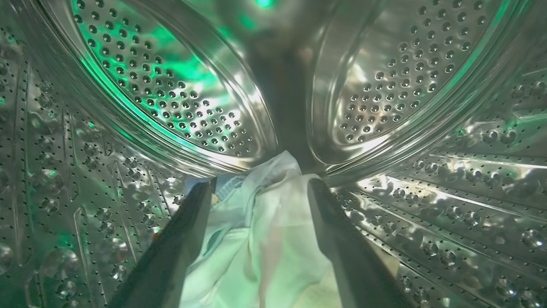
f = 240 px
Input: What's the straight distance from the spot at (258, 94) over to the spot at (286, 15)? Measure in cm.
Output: 9.7 cm.
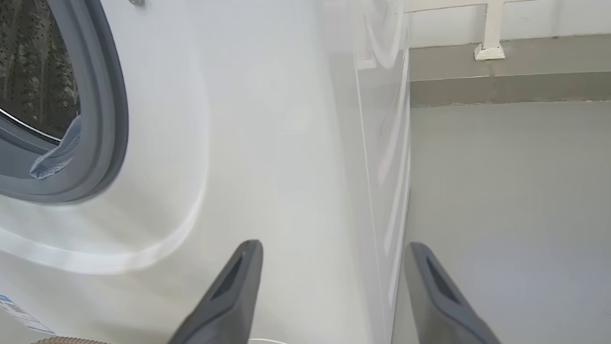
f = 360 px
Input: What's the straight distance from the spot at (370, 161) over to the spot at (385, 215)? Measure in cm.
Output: 9.8 cm.
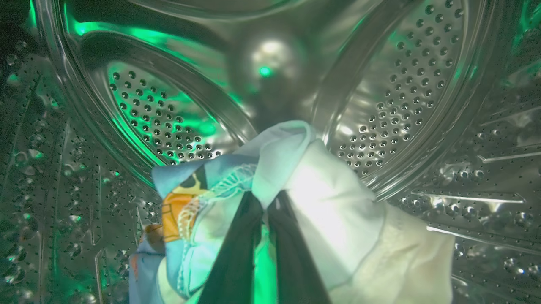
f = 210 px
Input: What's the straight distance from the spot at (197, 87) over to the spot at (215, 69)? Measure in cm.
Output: 3.8 cm.
